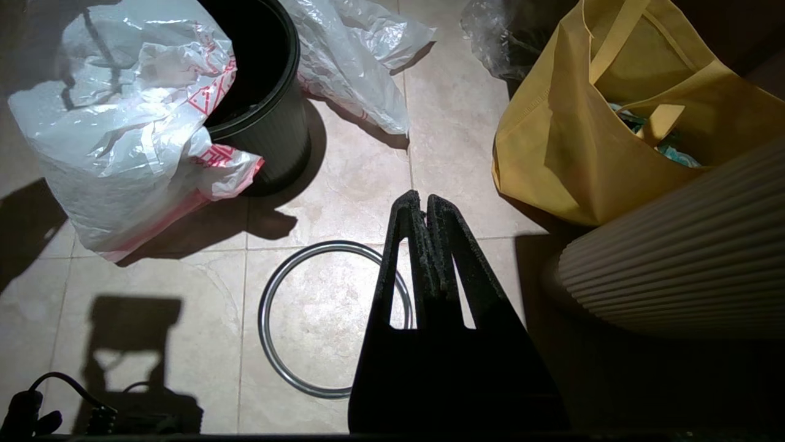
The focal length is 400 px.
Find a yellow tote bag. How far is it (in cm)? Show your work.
Location: (628, 57)
Edges: (552, 213), (703, 42)
Size in the image = √((703 − 552)² + (213 − 42)²) = 228 px
Actual size ≈ 30.3 cm
Distance = focal length × actual size ÷ size in the image = 400 × 30.3 ÷ 228 = 53.2 cm
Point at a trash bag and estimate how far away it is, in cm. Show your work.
Location: (124, 63)
Edges: (34, 150), (232, 52)
Size in the image = √((232 − 34)² + (150 − 52)²) = 221 px
Actual size ≈ 23.2 cm
Distance = focal length × actual size ÷ size in the image = 400 × 23.2 ÷ 221 = 42.0 cm
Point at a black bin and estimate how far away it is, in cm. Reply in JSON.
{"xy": [254, 123], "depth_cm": 47.8}
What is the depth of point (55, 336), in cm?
65.1
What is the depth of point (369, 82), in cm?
70.2
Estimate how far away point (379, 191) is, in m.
0.74
